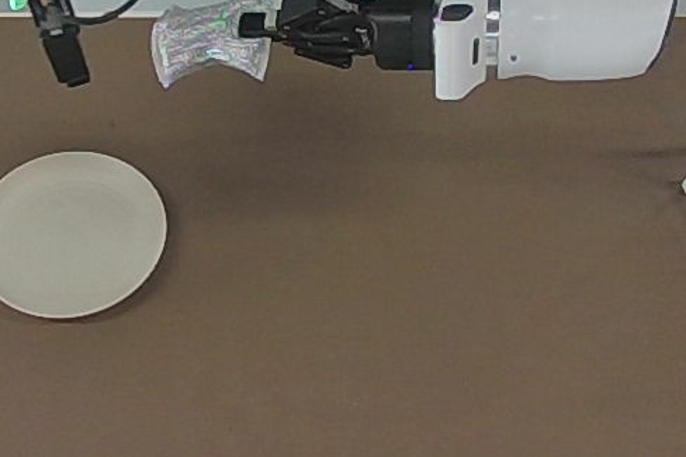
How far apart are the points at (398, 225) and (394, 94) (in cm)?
21.4
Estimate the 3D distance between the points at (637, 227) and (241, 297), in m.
0.493
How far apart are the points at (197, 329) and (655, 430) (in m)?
0.493
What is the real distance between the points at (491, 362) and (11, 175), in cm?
59.9
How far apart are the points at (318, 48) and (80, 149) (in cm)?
42.7
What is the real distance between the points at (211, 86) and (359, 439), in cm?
50.9
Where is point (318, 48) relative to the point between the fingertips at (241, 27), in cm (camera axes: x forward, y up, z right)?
-2.2, -2.3, 7.0
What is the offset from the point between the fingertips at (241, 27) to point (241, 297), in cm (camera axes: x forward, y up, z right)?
18.6, -27.6, 0.3
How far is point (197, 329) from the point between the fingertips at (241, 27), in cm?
35.0
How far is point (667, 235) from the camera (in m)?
1.044
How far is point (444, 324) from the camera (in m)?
0.969
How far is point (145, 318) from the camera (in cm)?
96.7
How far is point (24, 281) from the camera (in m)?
0.984
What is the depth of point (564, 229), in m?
1.044
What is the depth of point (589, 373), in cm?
93.8
